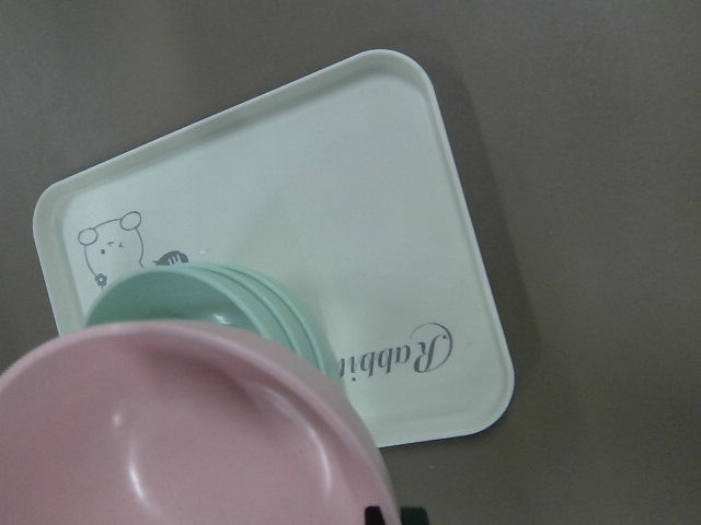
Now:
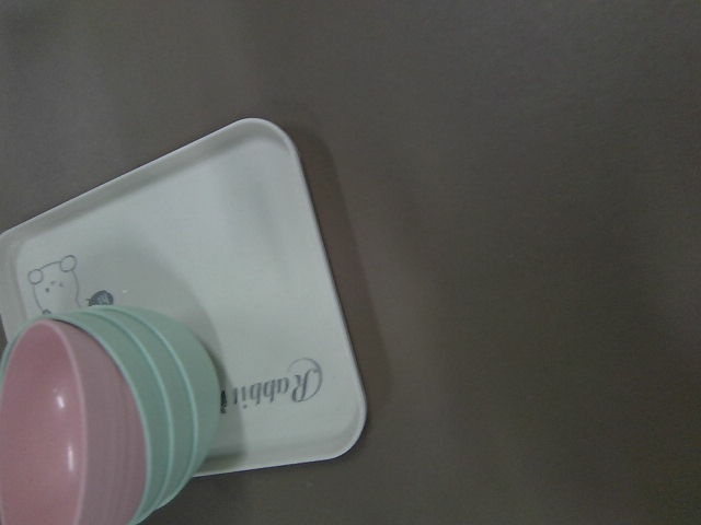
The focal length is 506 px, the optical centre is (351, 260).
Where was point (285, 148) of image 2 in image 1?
[418, 83]
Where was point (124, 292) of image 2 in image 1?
[201, 253]
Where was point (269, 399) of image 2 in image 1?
[385, 370]
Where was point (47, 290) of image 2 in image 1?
[103, 251]
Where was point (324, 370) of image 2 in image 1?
[456, 336]
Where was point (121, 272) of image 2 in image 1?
[199, 231]
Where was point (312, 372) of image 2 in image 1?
[440, 339]
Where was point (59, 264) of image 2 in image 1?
[119, 221]
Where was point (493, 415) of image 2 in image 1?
[664, 381]
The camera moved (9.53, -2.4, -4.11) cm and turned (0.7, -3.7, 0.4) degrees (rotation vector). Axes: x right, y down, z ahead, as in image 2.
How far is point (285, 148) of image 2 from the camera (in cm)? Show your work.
Match in image 1: (418, 83)
Lens distortion: small
Without the rotation = (418, 83) rotated by (-0.7, 3.7, -0.4) degrees = (450, 87)
Parallax in x = 450 - 285 = 165 px
Pixels from centre = 450 - 351 = 99 px
Depth = (focal length × move right - pixels from centre × move ahead) / parallax = (506 × 9.53 - 99 × (-4.11)) / 165 = (4822.18 - (-406.89)) / 165 = 5229.07 / 165 = 31.7 cm
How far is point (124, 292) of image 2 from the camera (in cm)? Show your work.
Match in image 1: (201, 253)
Lens distortion: small
Without the rotation = (201, 253) rotated by (-0.7, 3.7, -0.4) degrees = (236, 260)
Parallax in x = 236 - 124 = 112 px
Pixels from centre = 236 - 351 = -115 px
Depth = (focal length × move right - pixels from centre × move ahead) / parallax = (506 × 9.53 - (-115) × (-4.11)) / 112 = (4822.18 - 472.65) / 112 = 4349.53 / 112 = 38.8 cm
